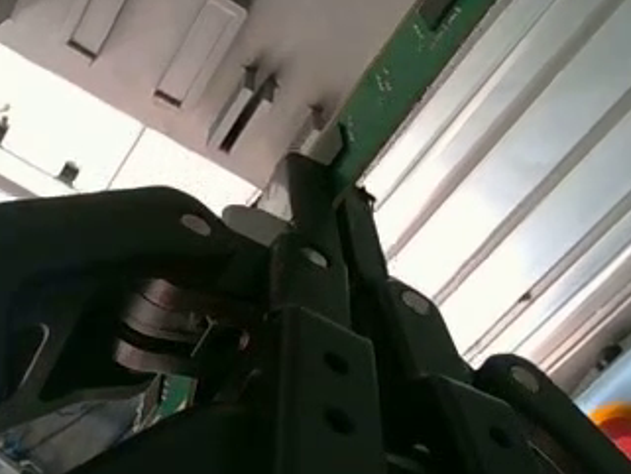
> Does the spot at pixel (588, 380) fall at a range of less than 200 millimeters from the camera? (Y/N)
N.
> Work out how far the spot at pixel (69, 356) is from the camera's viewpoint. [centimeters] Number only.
10
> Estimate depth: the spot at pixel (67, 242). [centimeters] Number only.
10
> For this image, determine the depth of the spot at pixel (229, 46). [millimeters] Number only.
345
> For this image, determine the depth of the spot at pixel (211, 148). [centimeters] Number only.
37
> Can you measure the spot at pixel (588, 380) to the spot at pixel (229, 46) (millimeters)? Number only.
263
